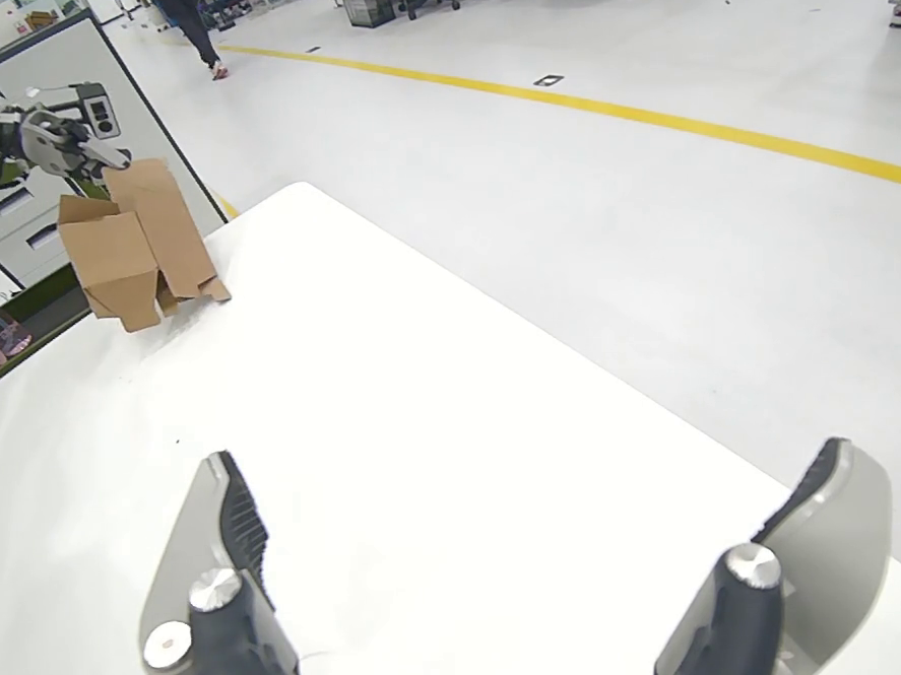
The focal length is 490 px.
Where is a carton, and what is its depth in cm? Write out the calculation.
Location: (129, 245)
Edges: (77, 278), (193, 222)
Span in pixels = √((193 - 77)² + (278 - 222)²) = 129 px
Physical span ≈ 14.0 cm
Depth = focal length · physical span / span in pixels = 490 · 14.0 / 129 = 53.2 cm
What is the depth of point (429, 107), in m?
2.365
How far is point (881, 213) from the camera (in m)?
1.349
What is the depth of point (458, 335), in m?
0.459
